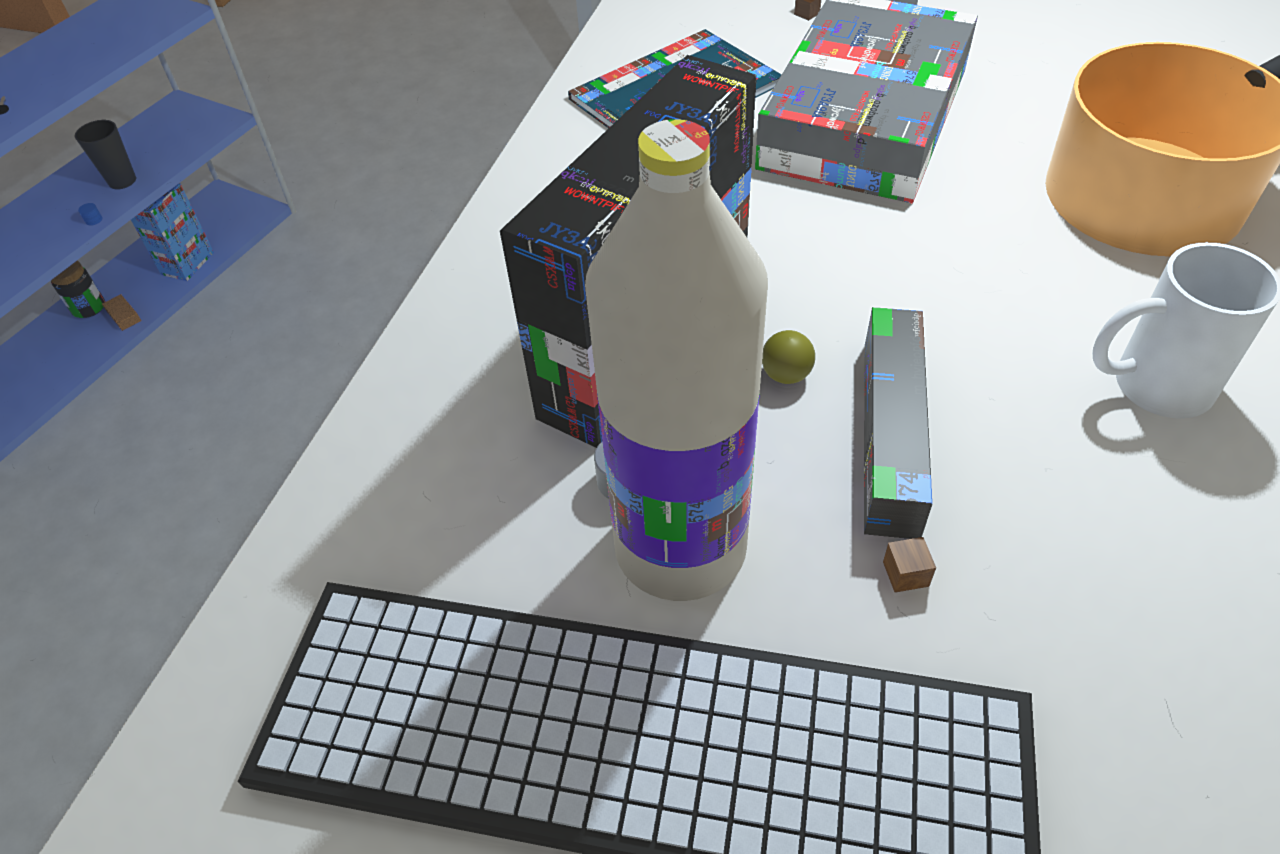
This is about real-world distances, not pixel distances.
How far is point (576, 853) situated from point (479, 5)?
2470 millimetres

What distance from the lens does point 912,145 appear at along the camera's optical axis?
0.824 meters

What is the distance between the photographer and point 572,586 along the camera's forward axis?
0.635 m

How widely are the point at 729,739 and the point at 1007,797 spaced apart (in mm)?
150

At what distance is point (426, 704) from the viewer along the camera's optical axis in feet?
1.869

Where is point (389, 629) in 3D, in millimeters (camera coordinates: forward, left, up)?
(605, 154, -125)

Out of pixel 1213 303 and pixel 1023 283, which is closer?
pixel 1213 303

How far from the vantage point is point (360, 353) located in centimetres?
178.1

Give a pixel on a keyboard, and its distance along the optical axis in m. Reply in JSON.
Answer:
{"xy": [637, 738], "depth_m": 0.555}

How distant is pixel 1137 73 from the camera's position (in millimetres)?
861

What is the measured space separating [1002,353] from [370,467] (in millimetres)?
479

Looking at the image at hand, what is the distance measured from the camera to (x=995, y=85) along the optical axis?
97.8 cm

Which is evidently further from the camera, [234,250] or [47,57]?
[234,250]

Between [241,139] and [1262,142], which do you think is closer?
[1262,142]

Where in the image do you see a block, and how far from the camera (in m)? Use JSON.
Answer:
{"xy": [909, 564], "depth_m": 0.609}

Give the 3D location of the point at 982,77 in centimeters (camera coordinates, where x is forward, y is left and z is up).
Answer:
(98.8, -34.4, 35.1)

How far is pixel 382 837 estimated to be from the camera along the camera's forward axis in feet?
1.771

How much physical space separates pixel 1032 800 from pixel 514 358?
46.6 centimetres

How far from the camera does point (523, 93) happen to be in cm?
230.0
